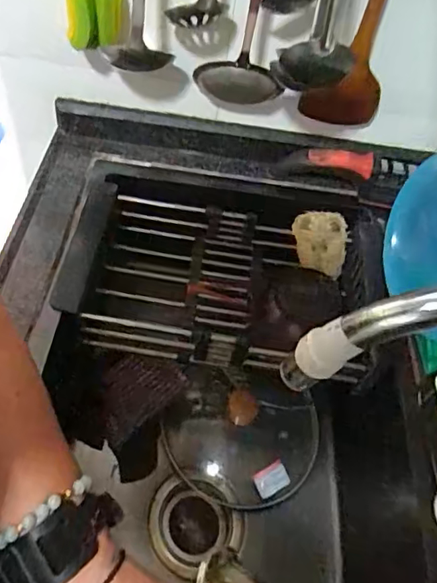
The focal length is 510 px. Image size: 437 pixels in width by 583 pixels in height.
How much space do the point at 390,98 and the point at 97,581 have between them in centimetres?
58.8

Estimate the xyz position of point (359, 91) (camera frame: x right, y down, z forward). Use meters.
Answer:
(0.179, -0.253, 0.622)

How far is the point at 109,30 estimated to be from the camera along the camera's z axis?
0.524m

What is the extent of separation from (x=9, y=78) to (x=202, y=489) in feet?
2.014

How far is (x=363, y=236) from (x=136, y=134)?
338mm

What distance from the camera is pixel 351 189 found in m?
0.701

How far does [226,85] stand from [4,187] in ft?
4.618

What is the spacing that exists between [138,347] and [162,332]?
0.050 m

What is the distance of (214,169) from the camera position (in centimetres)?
71.1

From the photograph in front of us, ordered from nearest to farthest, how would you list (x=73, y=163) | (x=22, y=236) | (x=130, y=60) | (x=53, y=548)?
(x=53, y=548)
(x=130, y=60)
(x=22, y=236)
(x=73, y=163)

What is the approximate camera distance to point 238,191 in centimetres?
70.7

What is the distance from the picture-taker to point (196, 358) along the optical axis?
2.075 ft

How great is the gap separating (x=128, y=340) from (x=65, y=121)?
1.040 feet

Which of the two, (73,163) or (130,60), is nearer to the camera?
(130,60)

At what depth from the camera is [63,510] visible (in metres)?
0.338

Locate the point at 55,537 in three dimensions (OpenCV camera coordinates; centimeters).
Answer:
(-9.8, 14.3, 33.2)

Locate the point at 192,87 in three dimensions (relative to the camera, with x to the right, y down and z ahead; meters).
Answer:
(-0.034, -0.268, 0.635)

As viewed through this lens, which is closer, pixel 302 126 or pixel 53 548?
pixel 53 548

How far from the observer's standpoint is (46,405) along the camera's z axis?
36.0 centimetres

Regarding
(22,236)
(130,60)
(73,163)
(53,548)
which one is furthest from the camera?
(73,163)

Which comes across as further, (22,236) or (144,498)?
(144,498)

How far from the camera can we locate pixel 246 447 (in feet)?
2.388

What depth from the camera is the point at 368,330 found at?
0.301m
